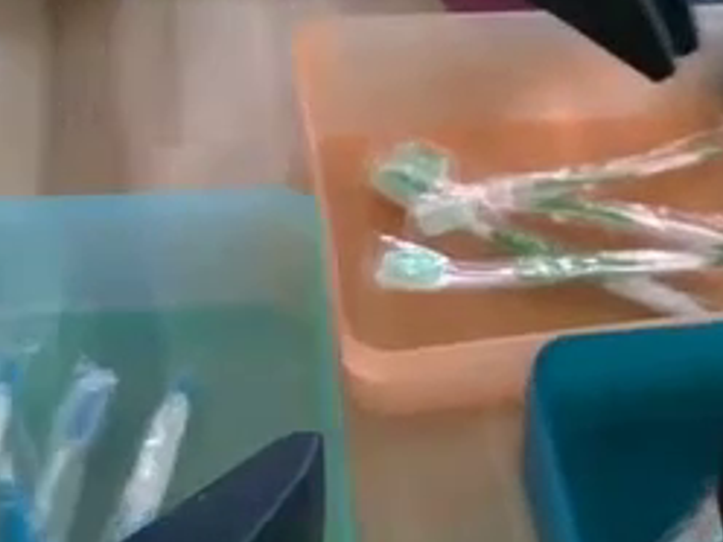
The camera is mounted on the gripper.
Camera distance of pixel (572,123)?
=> roughly 514 millimetres
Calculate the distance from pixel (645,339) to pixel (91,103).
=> roughly 305 millimetres
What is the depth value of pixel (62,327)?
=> roughly 421 millimetres
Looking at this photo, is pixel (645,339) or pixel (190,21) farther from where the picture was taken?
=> pixel (190,21)
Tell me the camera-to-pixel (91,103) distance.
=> roughly 500 millimetres
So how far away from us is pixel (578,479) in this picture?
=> roughly 391 millimetres
